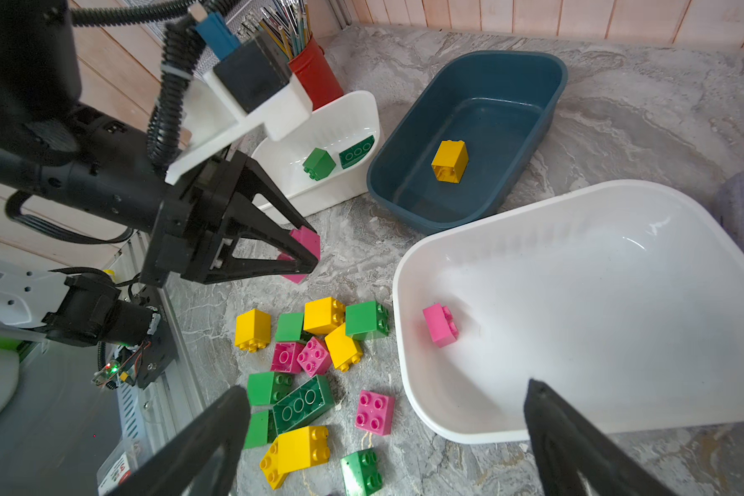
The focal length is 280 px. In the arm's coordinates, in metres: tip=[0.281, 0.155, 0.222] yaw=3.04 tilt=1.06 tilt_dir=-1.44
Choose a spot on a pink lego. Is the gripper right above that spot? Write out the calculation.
Pink lego: pixel (375, 409)
Spot straight below the gripper: (466, 414)
Gap right in the image ≈ -0.086 m
Gap up in the image ≈ 0.005 m
Image right, in the arm's axes = (cos(yaw), sin(yaw)) = (cos(3.04), sin(3.04)) = (-0.995, 0.101)
Image up, in the arm's axes = (-sin(yaw), cos(yaw)) = (-0.101, -0.995)
Move = gap right · image right + gap up · image up = -0.086 · (-0.995, 0.101) + 0.005 · (-0.101, -0.995) = (0.085, -0.014) m
Target = tip + move = (0.281, 0.155) + (0.085, -0.014) = (0.366, 0.141) m
Distance to move = √(0.085² + (-0.014)²) = 0.086 m
Lined up (within 0.02 m)? 0.086 ≥ 0.02, so no
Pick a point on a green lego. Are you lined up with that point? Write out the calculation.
Green lego: pixel (366, 315)
Spot straight below the gripper: (466, 414)
Gap right in the image ≈ -0.092 m
Gap up in the image ≈ 0.090 m
Image right, in the arm's axes = (cos(yaw), sin(yaw)) = (cos(3.04), sin(3.04)) = (-0.995, 0.101)
Image up, in the arm's axes = (-sin(yaw), cos(yaw)) = (-0.101, -0.995)
Move = gap right · image right + gap up · image up = -0.092 · (-0.995, 0.101) + 0.090 · (-0.101, -0.995) = (0.082, -0.099) m
Target = tip + move = (0.281, 0.155) + (0.082, -0.099) = (0.363, 0.056) m
Distance to move = √(0.082² + (-0.099)²) = 0.129 m
Lined up (within 0.02 m)? 0.129 ≥ 0.02, so no
